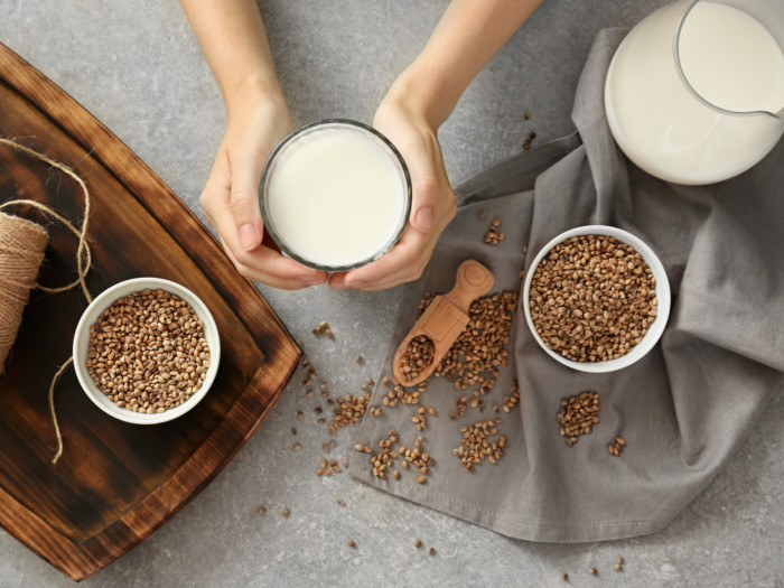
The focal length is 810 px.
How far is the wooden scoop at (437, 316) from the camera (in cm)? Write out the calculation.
Edge pixels: (485, 266), (398, 383)
Actual size ≈ 10.3 cm
Size in the image = √((485 − 398)² + (383 − 266)²) = 146 px
Depth = focal length × actual size ÷ size in the image = 810 × 10.3 ÷ 146 = 57.1 cm
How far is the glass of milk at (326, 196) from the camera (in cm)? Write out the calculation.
Edge pixels: (332, 119), (332, 273)
Actual size ≈ 7.8 cm
Size in the image = 273 − 119 = 154 px
Depth = focal length × actual size ÷ size in the image = 810 × 7.8 ÷ 154 = 41.0 cm
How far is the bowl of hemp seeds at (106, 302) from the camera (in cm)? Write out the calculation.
Edge pixels: (72, 351), (220, 351)
Actual size ≈ 9.9 cm
Size in the image = 220 − 72 = 148 px
Depth = focal length × actual size ÷ size in the image = 810 × 9.9 ÷ 148 = 54.2 cm
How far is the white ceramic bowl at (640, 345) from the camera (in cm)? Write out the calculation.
Edge pixels: (521, 299), (671, 299)
Actual size ≈ 10.4 cm
Size in the image = 671 − 521 = 150 px
Depth = focal length × actual size ÷ size in the image = 810 × 10.4 ÷ 150 = 56.2 cm
